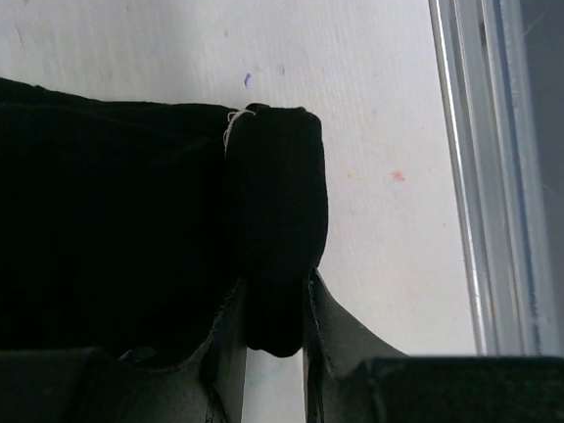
viewer distance to the spot at pixel (x=481, y=81): 9.3 in.
the spot at pixel (x=481, y=81) / the spot at pixel (x=140, y=33) distance: 8.0 in.
lens-to-spot at pixel (x=506, y=274) distance: 9.8 in.
the spot at pixel (x=508, y=293) range from camera: 9.9 in.
the spot at pixel (x=44, y=18) camera distance: 4.8 in.
sensor-to-spot at pixel (x=76, y=106) distance: 4.9 in.
the spot at pixel (x=229, y=166) depth estimate: 4.8 in.
